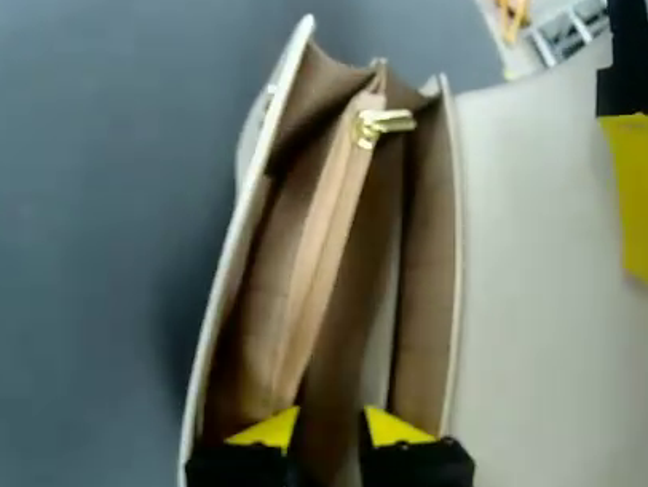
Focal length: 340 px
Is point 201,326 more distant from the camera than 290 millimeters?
nope
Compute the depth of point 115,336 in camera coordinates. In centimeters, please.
15.4 centimeters from the camera.
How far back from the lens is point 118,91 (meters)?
It's roughly 0.182 meters from the lens.
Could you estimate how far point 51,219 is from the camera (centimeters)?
It's roughly 15.0 centimeters from the lens.
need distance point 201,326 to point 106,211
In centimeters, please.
Estimated: 8.8 centimeters.
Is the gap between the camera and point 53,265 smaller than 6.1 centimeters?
nope
